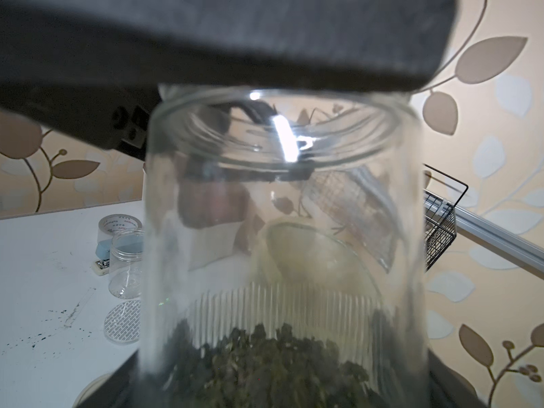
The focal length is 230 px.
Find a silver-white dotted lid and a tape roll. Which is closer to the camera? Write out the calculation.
Silver-white dotted lid: pixel (120, 325), depth ≈ 44.6 cm
Tape roll: pixel (113, 223), depth ≈ 64.5 cm
Depths: 44.6 < 64.5
Closer to the camera: silver-white dotted lid
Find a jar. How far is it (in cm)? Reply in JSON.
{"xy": [319, 310], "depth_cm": 9.1}
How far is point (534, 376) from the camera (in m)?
0.439
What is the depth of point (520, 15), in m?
0.392
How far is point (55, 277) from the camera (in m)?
0.490
